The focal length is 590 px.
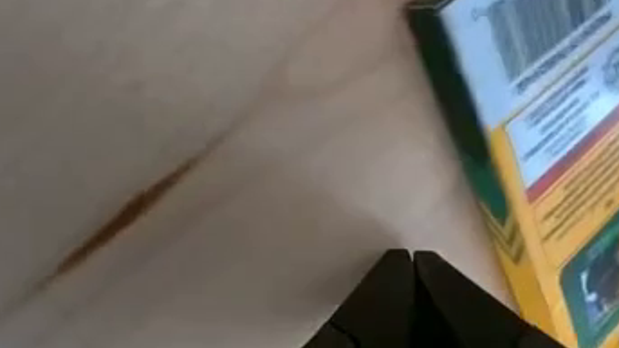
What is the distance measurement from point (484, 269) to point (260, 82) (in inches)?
2.63

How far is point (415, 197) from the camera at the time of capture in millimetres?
106

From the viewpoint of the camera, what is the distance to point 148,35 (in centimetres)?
7.5

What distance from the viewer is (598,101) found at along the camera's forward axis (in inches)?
4.31

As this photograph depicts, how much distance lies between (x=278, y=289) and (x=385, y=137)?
31 millimetres

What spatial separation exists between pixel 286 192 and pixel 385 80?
24 millimetres

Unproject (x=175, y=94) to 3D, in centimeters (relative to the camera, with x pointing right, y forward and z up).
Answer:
(-1.7, 7.8, 1.0)

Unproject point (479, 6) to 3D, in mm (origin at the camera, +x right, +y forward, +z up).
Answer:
(27, 90, 26)

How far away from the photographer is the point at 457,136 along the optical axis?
10.4 centimetres

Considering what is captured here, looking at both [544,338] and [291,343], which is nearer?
[544,338]

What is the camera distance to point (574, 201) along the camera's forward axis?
0.379 feet

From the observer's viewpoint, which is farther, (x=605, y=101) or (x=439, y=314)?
(x=605, y=101)

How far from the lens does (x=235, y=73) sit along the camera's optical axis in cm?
8.2

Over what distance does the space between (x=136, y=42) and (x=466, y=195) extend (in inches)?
2.68

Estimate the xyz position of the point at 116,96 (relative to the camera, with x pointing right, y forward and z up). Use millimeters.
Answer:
(-24, 75, 10)

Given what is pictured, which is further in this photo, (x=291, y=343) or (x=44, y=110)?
(x=291, y=343)

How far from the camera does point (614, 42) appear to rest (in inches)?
4.20

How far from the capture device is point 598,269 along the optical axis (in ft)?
0.418

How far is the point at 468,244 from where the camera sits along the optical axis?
11.7 cm

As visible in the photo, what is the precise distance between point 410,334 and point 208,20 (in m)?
0.048
